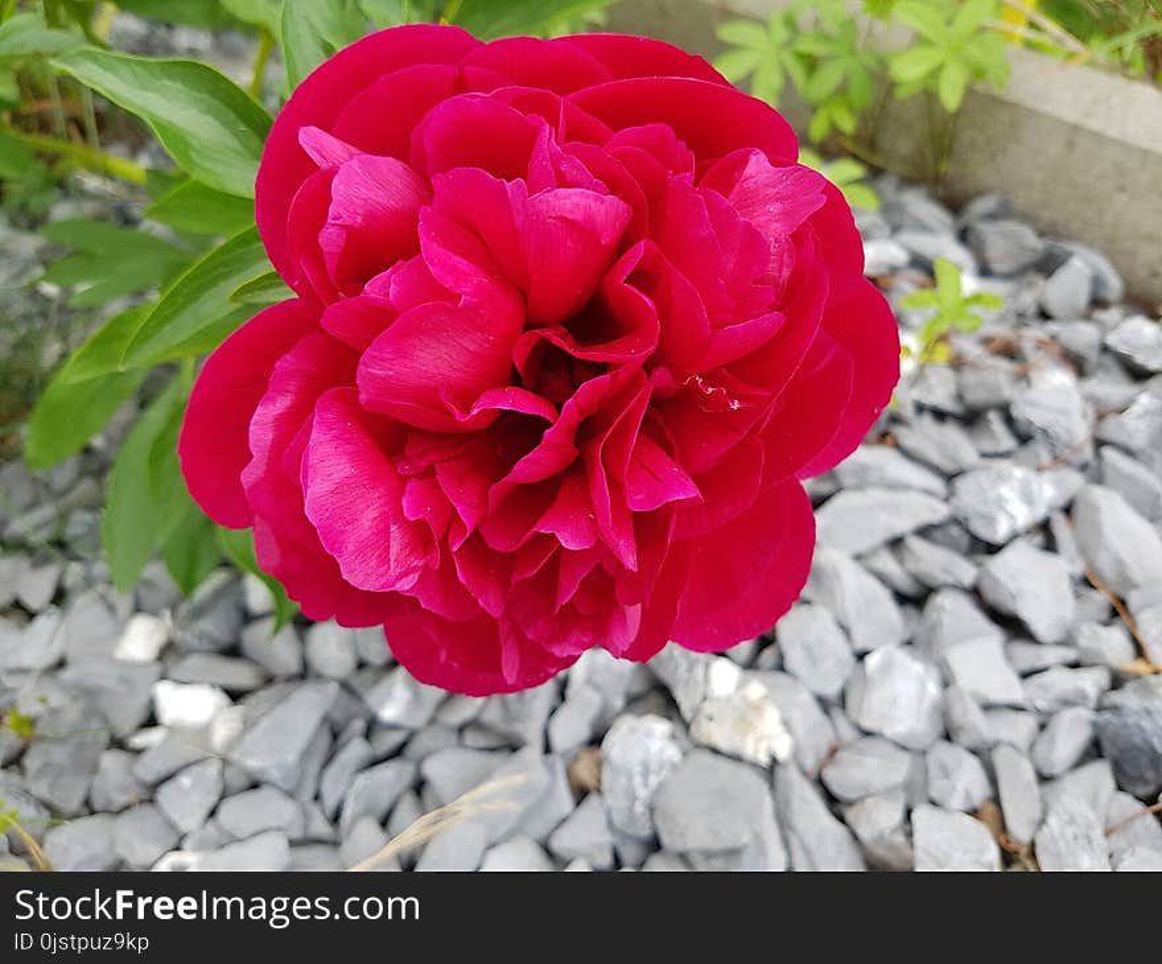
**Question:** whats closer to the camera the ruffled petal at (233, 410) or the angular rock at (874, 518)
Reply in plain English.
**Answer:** The ruffled petal is nearer the lens.

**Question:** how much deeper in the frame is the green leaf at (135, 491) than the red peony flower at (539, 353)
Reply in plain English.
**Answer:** Looks like 14.3 cm.

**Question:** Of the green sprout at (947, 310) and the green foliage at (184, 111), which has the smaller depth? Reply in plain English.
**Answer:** The green foliage is nearer the lens.

